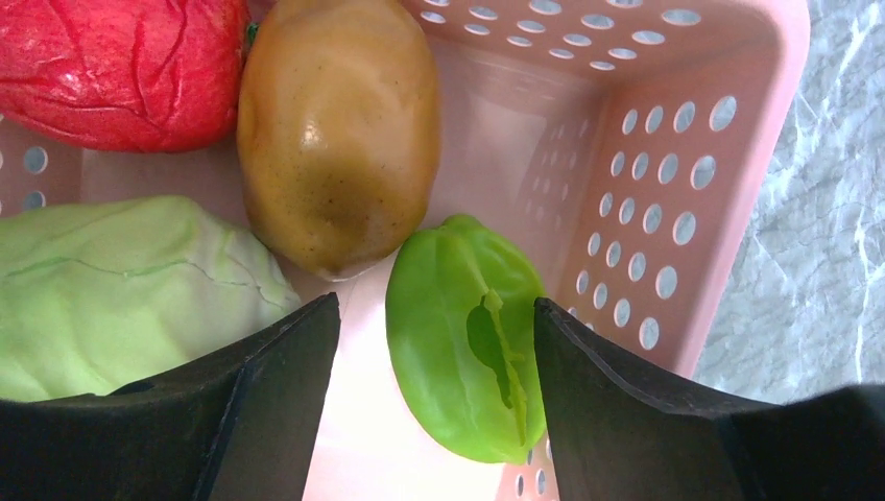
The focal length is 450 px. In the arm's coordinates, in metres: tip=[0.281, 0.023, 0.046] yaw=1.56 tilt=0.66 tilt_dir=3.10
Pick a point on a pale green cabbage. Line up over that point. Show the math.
Pale green cabbage: at (139, 282)
Spot straight below the gripper: (433, 305)
Error right in the picture ≈ -0.065 m
Error up in the picture ≈ 0.020 m
Picture right, in the arm's axes = (cos(yaw), sin(yaw)) = (cos(1.56), sin(1.56)) = (0.011, 1.000)
Picture up, in the arm's axes = (-sin(yaw), cos(yaw)) = (-1.000, 0.011)
Move = error right × picture right + error up × picture up = -0.065 × (0.011, 1.000) + 0.020 × (-1.000, 0.011) = (-0.021, -0.065) m
New position = tip + move = (0.281, 0.023) + (-0.021, -0.065) = (0.260, -0.042) m
Length of the move = √((-0.021)² + (-0.065)²) = 0.068 m
Lined up already (within 0.02 m)? 0.068 ≥ 0.02, so no
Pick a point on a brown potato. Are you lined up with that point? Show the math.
Brown potato: at (339, 93)
Spot straight below the gripper: (433, 305)
Error right in the picture ≈ -0.023 m
Error up in the picture ≈ 0.064 m
Picture right, in the arm's axes = (cos(yaw), sin(yaw)) = (cos(1.56), sin(1.56)) = (0.011, 1.000)
Picture up, in the arm's axes = (-sin(yaw), cos(yaw)) = (-1.000, 0.011)
Move = error right × picture right + error up × picture up = -0.023 × (0.011, 1.000) + 0.064 × (-1.000, 0.011) = (-0.064, -0.022) m
New position = tip + move = (0.281, 0.023) + (-0.064, -0.022) = (0.217, 0.001) m
Length of the move = √((-0.064)² + (-0.022)²) = 0.068 m
Lined up (within 0.02 m)? 0.068 ≥ 0.02, so no
